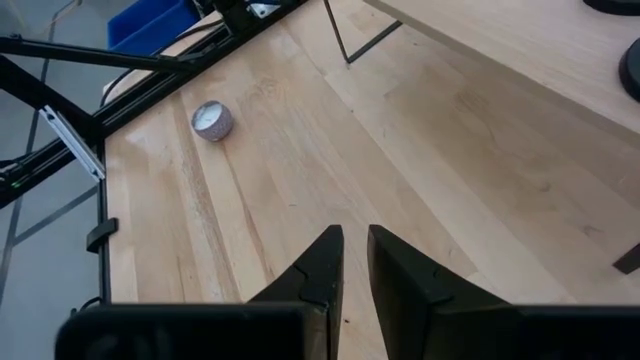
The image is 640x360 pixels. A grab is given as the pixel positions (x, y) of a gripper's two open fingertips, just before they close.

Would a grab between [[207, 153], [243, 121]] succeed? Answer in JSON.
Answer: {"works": false, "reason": "slips"}

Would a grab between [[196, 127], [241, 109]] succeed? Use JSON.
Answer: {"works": true}

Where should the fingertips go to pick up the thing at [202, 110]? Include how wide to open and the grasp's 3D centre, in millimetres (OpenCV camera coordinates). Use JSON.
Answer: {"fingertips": [[199, 143], [235, 108]], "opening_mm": 82, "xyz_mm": [-169, -88, 523]}

